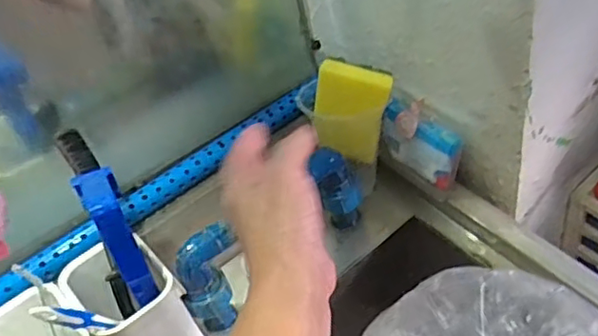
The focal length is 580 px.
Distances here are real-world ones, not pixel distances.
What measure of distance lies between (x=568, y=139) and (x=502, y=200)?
0.312 ft

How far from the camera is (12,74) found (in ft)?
1.954

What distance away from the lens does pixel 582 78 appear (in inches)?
21.07

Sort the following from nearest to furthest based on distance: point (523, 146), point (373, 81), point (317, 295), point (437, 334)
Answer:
1. point (317, 295)
2. point (437, 334)
3. point (523, 146)
4. point (373, 81)

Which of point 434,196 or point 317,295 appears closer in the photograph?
point 317,295

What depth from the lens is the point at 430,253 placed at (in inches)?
25.88

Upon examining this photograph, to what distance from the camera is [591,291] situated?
0.486 meters

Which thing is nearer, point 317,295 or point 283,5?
point 317,295

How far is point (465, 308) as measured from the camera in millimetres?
364

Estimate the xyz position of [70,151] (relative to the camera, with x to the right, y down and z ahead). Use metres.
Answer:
(-0.182, -0.012, 0.514)

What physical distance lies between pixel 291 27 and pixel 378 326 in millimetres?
364

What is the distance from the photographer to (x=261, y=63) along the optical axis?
24.85 inches

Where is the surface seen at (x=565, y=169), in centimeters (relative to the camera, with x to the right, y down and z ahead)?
(30.0, 0.1, 62.1)

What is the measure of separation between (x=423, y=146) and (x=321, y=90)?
0.381 feet

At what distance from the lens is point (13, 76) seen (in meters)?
0.596

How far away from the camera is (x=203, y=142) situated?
0.631 metres

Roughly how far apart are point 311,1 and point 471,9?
0.699 ft

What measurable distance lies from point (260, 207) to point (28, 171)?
0.370 m

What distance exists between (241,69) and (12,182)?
24.4 centimetres

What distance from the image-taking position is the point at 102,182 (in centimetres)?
43.9

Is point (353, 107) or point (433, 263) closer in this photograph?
point (353, 107)

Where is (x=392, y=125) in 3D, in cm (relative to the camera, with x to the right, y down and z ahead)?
(10.1, -4.6, 62.2)

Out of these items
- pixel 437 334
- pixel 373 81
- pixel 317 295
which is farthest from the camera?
pixel 373 81
